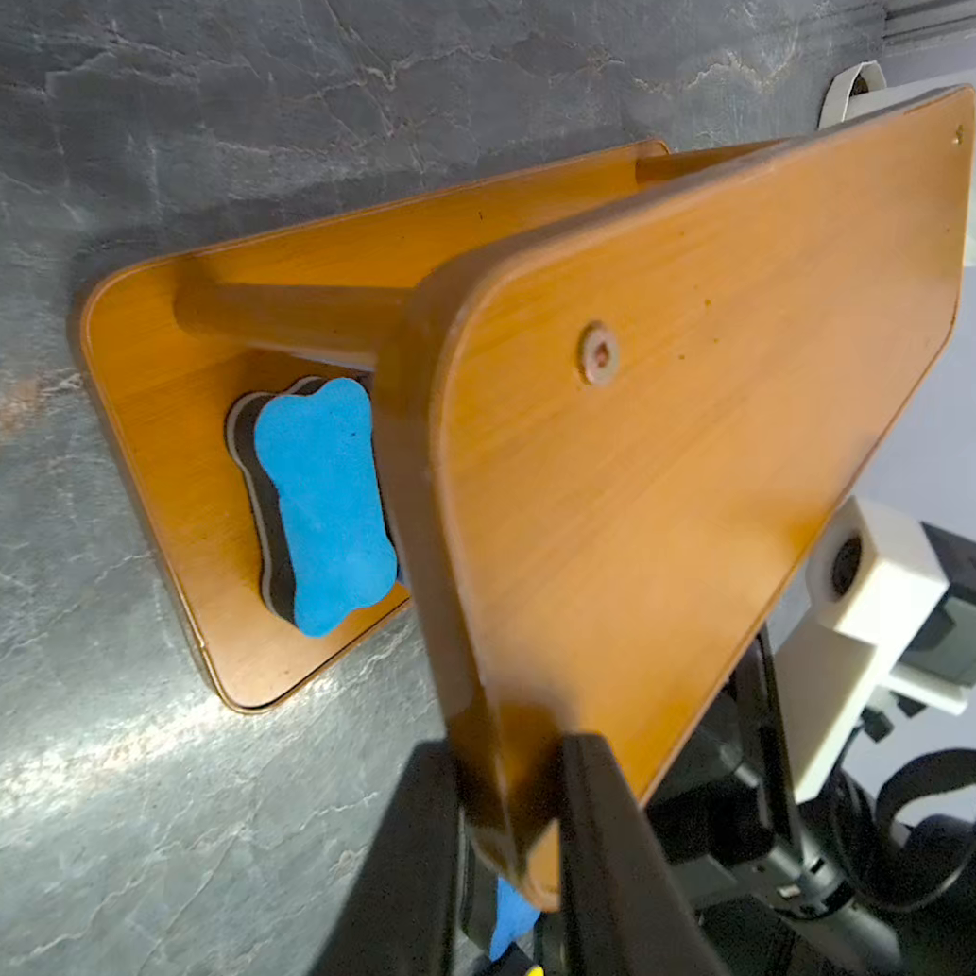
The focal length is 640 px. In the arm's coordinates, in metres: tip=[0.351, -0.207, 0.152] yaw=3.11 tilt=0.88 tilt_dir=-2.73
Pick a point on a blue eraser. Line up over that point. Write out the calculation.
Blue eraser: at (301, 436)
Going straight down, the gripper lands at: (165, 560)
Offset right in the image ≈ 0.029 m
Offset up in the image ≈ 0.033 m
Image right, in the arm's axes = (cos(yaw), sin(yaw)) = (cos(3.11), sin(3.11)) = (-1.000, 0.032)
Image up, in the arm's axes = (-sin(yaw), cos(yaw)) = (-0.032, -1.000)
Move = offset right × image right + offset up × image up = 0.029 × (-1.000, 0.032) + 0.033 × (-0.032, -1.000) = (-0.030, -0.032) m
New position = tip + move = (0.351, -0.207) + (-0.030, -0.032) = (0.321, -0.239) m
Length of the move = √((-0.030)² + (-0.032)²) = 0.044 m
Lined up to begin with (within 0.02 m)? 0.044 ≥ 0.02, so no
